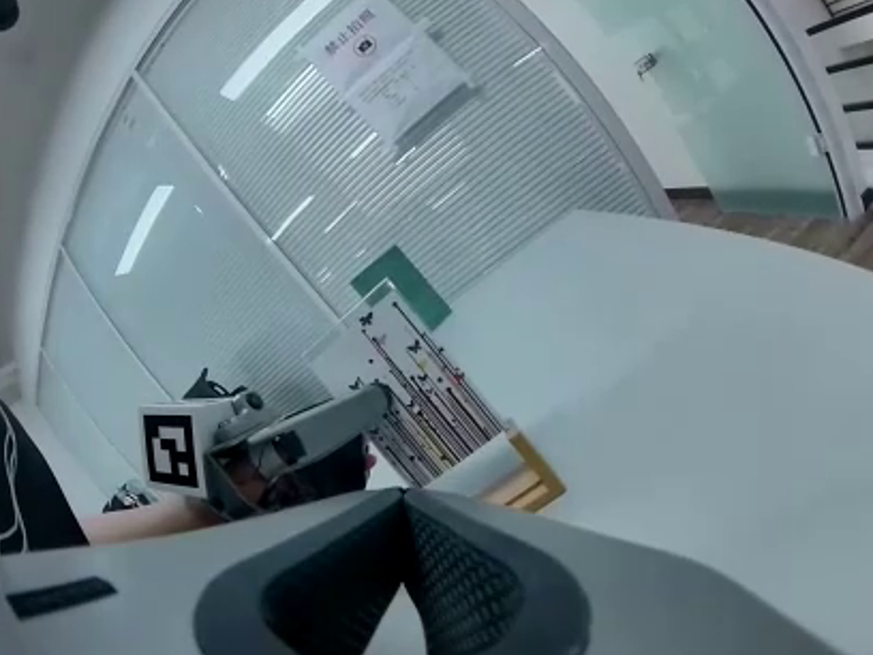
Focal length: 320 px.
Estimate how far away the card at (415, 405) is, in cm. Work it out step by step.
Physical span ≈ 13.7 cm
Edges: (349, 321), (460, 462)
Span in pixels = √((460 - 349)² + (462 - 321)²) = 179 px
Distance from the camera = focal length · physical span / span in pixels = 320 · 13.7 / 179 = 24.5 cm
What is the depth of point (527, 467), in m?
0.236
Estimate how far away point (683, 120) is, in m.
1.338
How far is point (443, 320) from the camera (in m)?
0.907
